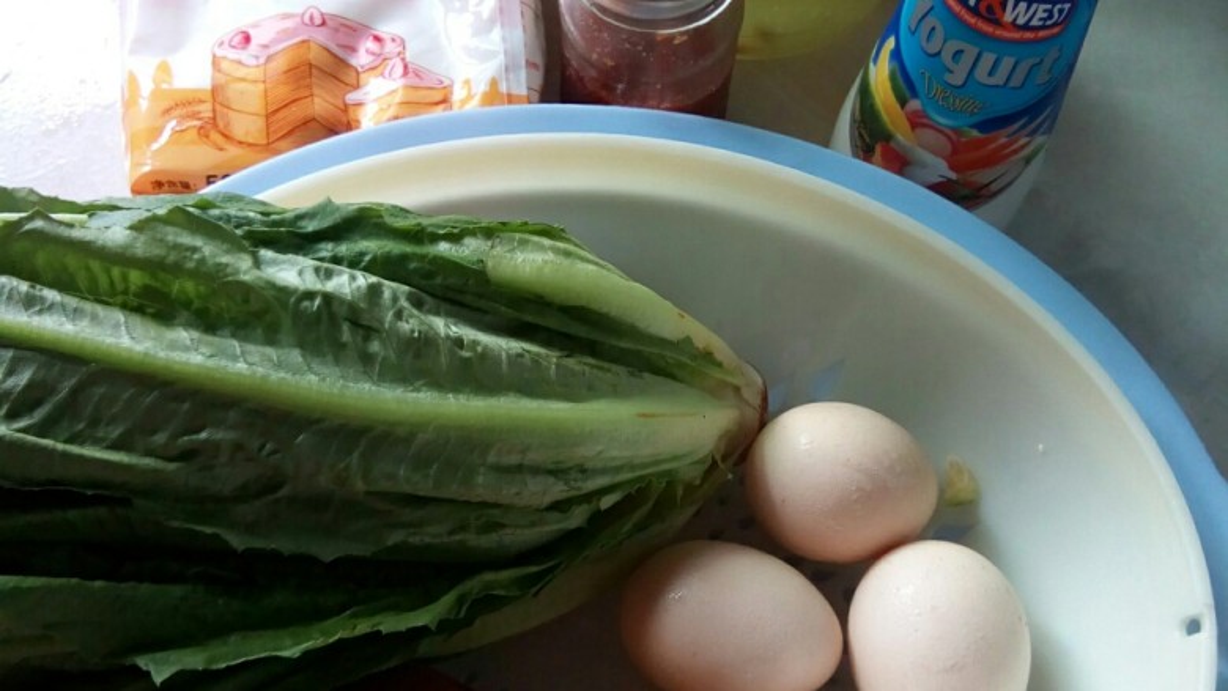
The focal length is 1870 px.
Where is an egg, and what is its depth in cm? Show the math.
Position in the image: (839, 482)
Opposite edges: (747, 466), (937, 498)
Apparent size = √((937 − 747)² + (498 − 466)²) = 193 px
Actual size ≈ 5.4 cm
Distance from the camera = focal length × actual size / apparent size = 1870 × 5.4 / 193 = 52.3 cm
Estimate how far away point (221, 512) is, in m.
0.457
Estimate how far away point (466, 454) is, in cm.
46.9
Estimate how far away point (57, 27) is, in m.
0.648
